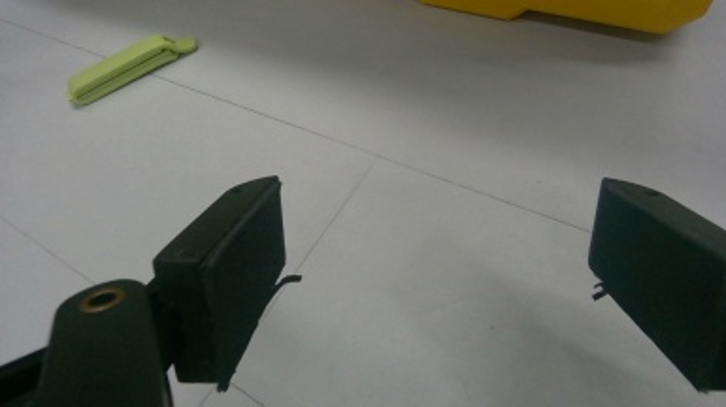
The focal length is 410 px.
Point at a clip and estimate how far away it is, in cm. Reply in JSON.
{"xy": [127, 68], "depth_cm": 20.8}
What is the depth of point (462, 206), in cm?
14.5
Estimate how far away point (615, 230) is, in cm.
8.6
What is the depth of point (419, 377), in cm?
11.4
